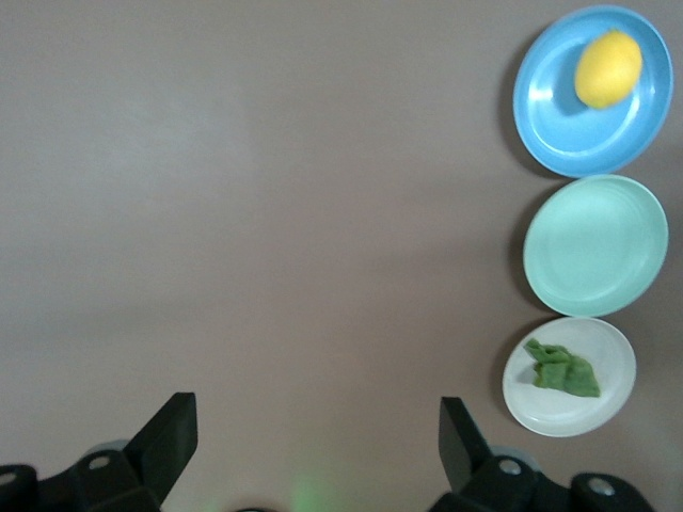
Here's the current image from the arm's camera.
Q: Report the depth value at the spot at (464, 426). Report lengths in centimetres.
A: 12.6 centimetres
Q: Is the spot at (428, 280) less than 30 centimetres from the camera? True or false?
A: false
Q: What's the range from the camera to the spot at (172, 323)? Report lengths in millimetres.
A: 589 millimetres
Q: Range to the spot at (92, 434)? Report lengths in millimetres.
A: 628 millimetres
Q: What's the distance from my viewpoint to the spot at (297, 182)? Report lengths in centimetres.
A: 54.6 centimetres
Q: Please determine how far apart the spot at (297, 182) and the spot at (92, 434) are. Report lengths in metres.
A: 0.498 metres
